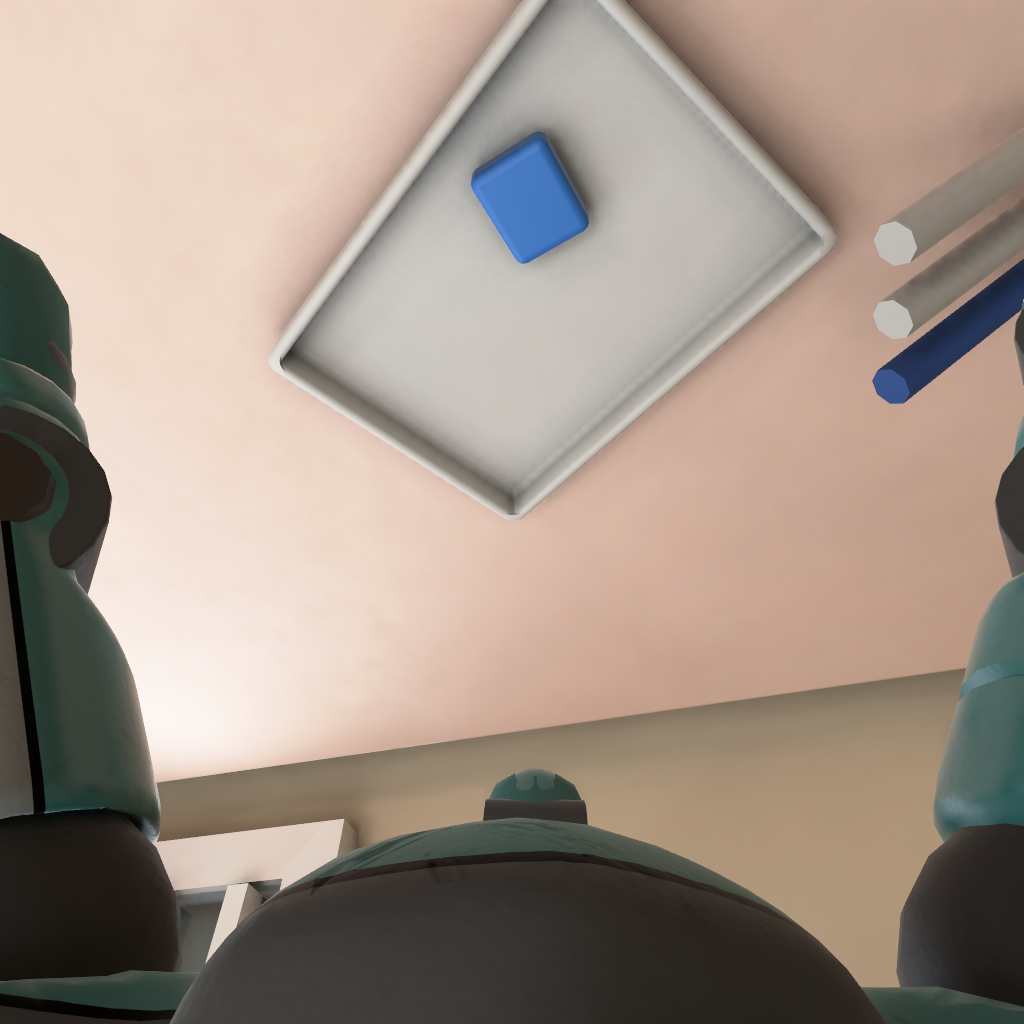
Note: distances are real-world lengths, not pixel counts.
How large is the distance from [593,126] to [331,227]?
0.171 m

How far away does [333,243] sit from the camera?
0.502 meters

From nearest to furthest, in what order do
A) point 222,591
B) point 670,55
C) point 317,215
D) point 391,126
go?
point 670,55 → point 391,126 → point 317,215 → point 222,591

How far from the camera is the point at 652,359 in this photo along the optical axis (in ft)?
1.786

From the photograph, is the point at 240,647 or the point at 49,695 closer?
the point at 49,695

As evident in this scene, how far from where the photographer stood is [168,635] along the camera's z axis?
0.762m

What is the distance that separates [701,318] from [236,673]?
0.569 meters

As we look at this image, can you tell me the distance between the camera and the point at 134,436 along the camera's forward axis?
23.86 inches

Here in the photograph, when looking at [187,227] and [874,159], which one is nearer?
[874,159]

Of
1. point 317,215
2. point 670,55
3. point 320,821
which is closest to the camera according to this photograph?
point 670,55

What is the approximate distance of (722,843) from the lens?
78.4cm

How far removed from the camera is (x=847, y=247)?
49.5cm

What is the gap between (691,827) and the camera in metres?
0.804

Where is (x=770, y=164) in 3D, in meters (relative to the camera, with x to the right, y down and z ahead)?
(0.143, -0.192, 0.436)

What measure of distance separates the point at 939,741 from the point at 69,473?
0.895 metres

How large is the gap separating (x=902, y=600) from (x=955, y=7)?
0.465 metres

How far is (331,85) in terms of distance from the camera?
1.450 feet

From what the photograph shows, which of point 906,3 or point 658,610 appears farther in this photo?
point 658,610

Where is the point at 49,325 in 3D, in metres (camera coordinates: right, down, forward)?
(-0.054, -0.022, 0.093)

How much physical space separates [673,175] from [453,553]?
0.349m

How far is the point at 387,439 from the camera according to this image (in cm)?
56.5

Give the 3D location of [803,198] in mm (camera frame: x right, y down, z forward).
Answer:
(165, -178, 448)

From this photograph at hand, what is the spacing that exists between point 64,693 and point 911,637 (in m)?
0.796
